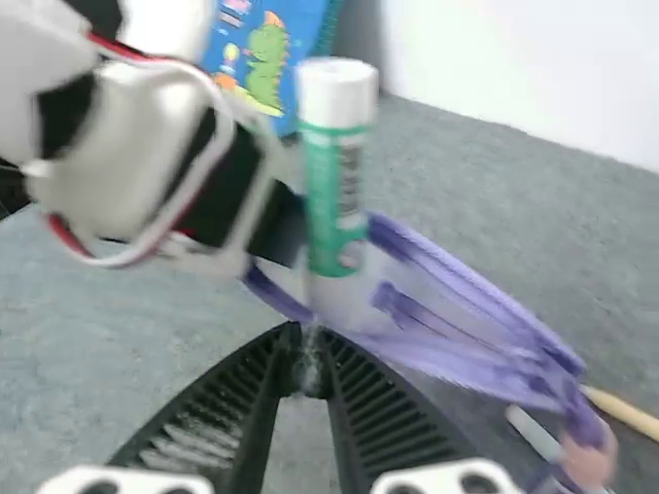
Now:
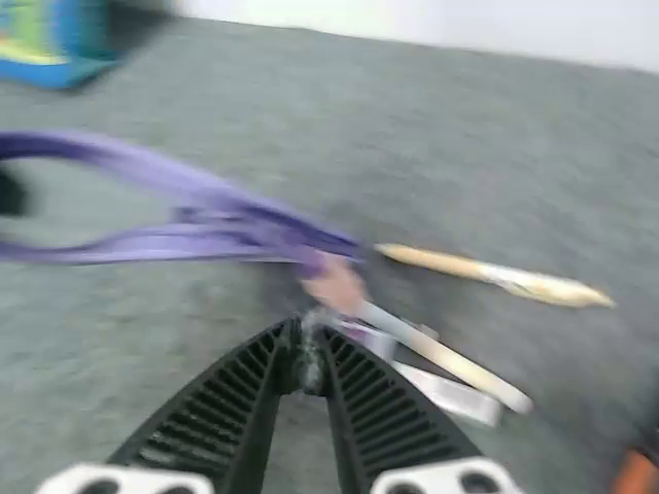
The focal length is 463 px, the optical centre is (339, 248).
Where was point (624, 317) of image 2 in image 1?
out of view
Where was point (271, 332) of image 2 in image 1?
on the gripper
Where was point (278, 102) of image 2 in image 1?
[476, 194]
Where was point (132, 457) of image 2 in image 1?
on the gripper
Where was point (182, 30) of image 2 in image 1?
[389, 105]
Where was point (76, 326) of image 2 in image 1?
hidden
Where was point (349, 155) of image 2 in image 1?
[549, 269]
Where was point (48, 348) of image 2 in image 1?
hidden
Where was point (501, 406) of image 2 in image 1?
out of view
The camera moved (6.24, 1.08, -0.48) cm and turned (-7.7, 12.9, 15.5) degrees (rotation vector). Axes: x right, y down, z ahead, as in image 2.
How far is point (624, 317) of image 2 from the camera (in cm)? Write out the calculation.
Same point in image 1: out of view, so can't triangulate
Depth ≈ 27.9 cm
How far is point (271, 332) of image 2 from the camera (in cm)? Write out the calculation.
Same point in image 1: it moves with the camera, so can't triangulate
Depth ≈ 12.2 cm
